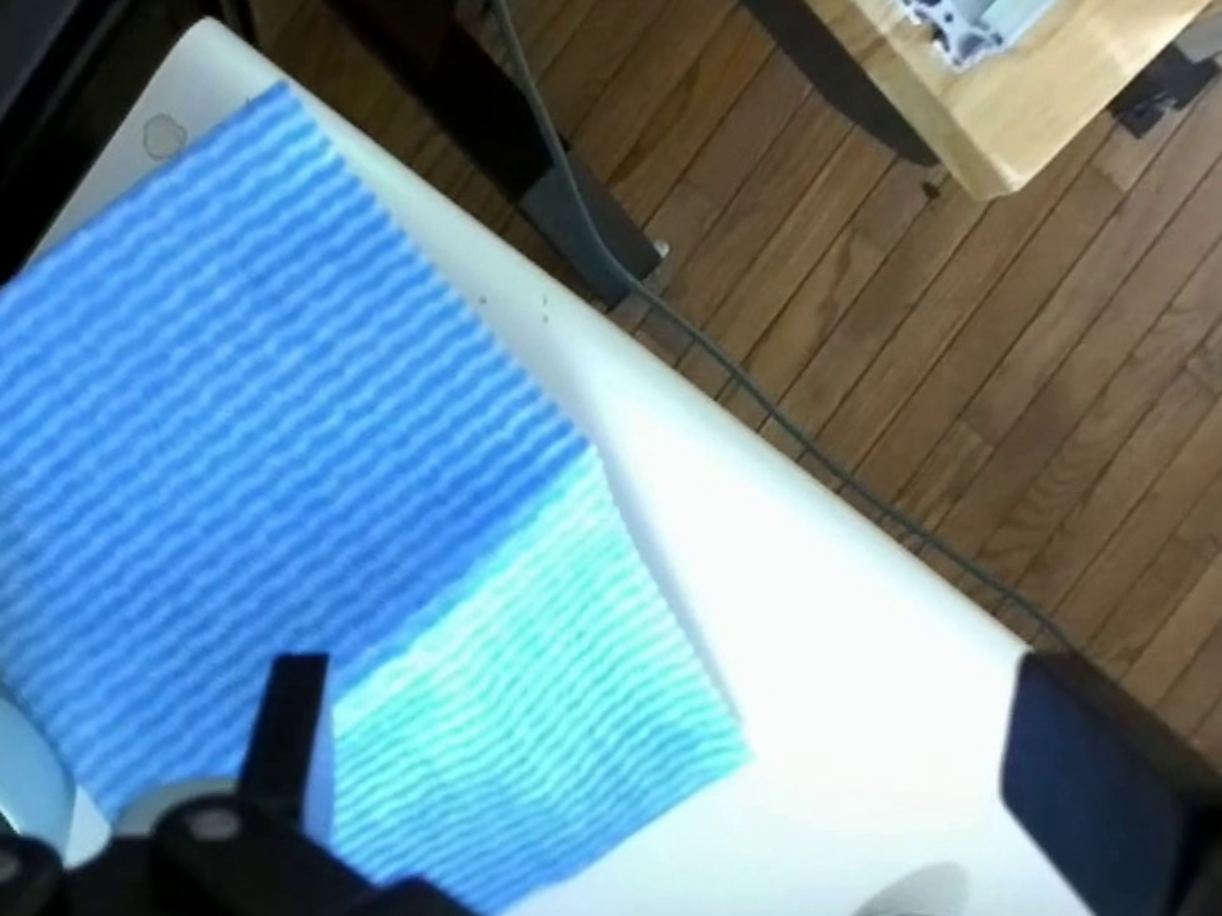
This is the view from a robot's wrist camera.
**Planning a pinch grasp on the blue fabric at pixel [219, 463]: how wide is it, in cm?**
I'd say 16.1 centimetres.

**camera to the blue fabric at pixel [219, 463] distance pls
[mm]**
The depth is 338 millimetres.

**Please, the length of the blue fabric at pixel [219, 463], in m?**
Probably 0.242 metres.

